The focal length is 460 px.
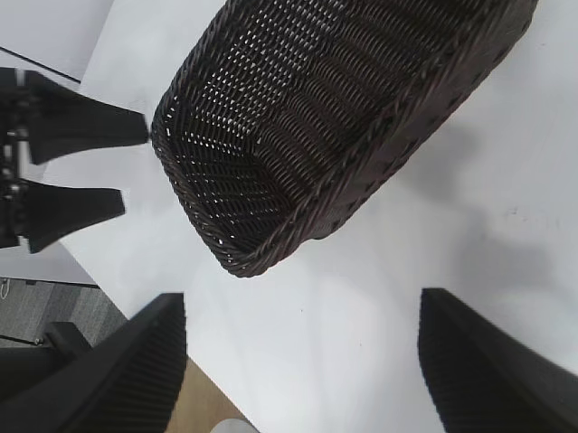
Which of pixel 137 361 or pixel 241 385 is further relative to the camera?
pixel 241 385

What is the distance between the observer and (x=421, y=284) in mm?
328

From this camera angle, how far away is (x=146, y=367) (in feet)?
0.313

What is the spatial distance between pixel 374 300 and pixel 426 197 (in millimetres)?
86

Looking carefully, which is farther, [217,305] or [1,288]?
[1,288]

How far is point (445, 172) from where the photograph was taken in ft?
1.113

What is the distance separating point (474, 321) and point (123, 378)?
0.231ft

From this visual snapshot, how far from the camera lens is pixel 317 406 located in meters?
0.357

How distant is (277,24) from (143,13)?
14.93 inches

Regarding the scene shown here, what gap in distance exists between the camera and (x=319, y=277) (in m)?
0.383

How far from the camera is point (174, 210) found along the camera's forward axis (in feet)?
1.765

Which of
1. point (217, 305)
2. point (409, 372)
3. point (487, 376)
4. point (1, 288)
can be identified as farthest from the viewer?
point (1, 288)

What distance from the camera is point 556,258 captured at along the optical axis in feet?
0.922

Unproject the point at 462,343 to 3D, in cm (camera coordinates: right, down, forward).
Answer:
(3.5, 2.6, 9.5)

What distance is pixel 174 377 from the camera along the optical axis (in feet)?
0.369

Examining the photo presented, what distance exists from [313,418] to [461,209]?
0.191m

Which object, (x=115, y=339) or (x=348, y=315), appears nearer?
(x=115, y=339)

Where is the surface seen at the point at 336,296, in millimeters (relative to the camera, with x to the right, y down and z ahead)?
(38, 64, 368)

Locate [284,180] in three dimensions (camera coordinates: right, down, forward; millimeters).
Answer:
(-4, -33, 415)

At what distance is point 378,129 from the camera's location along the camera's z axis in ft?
0.808

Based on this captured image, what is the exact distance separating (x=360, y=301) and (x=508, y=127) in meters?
0.163

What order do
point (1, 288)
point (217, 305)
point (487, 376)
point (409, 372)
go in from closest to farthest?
point (487, 376), point (409, 372), point (217, 305), point (1, 288)

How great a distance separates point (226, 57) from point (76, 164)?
43.3 centimetres
